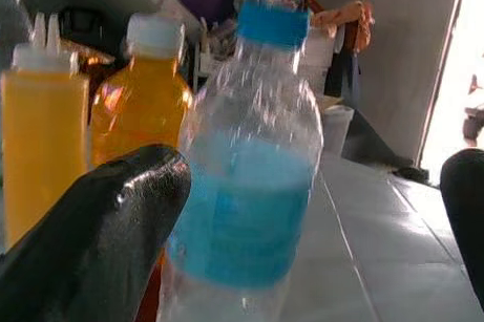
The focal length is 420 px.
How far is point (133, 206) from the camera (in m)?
0.073
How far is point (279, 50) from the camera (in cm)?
17.2
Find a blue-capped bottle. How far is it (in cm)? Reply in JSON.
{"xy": [251, 135], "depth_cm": 16.7}
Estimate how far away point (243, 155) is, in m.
0.167
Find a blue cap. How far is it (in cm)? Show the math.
Position in the image: (270, 25)
Edge pixels: (238, 18), (307, 32)
Apparent size = √((307 - 238)² + (32 - 18)²) = 70 px
Physical size ≈ 2.9 cm
Depth = focal length × physical size / apparent size = 420 × 2.9 / 70 = 17.4 cm
